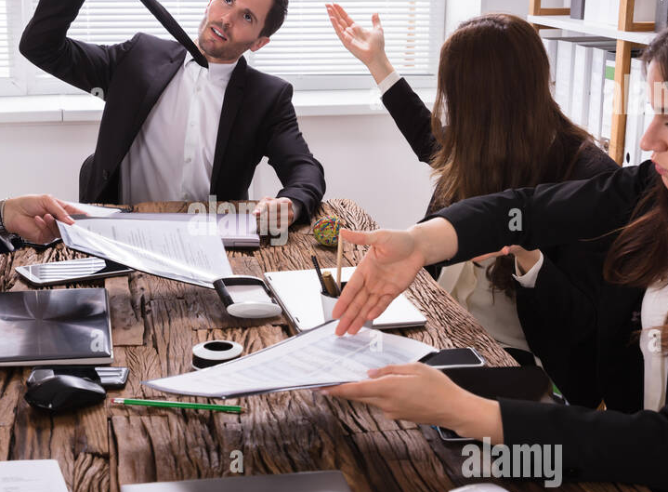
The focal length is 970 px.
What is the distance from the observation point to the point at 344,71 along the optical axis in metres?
4.00

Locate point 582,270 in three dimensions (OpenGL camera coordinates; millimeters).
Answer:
(472, -47, -1909)

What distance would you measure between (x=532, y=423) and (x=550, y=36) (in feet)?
8.44

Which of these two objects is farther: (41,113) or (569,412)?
(41,113)

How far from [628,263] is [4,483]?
101cm

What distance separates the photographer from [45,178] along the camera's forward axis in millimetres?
3487

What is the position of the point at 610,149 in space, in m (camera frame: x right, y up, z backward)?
(0.78, 0.27, -2.83)

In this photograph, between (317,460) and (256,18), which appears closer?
(317,460)

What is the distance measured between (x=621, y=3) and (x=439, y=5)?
4.49ft

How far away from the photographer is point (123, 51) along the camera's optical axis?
2875 mm

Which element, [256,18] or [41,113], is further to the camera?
[41,113]

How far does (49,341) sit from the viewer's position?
145cm

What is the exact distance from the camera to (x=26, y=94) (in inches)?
145

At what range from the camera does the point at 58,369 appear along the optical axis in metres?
1.36

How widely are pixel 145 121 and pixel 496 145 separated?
3.90 feet

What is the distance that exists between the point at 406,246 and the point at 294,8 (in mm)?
2540

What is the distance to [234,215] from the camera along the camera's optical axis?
88.7 inches

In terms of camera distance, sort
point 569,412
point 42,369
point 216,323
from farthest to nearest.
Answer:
point 216,323
point 42,369
point 569,412

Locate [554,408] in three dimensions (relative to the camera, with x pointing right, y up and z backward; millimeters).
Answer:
(246, -183, -1113)

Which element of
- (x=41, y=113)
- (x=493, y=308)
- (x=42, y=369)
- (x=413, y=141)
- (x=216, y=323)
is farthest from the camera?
(x=41, y=113)

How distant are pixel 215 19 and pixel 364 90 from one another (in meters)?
1.30

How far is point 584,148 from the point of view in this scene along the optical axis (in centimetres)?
211

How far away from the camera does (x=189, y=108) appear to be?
2.88 meters
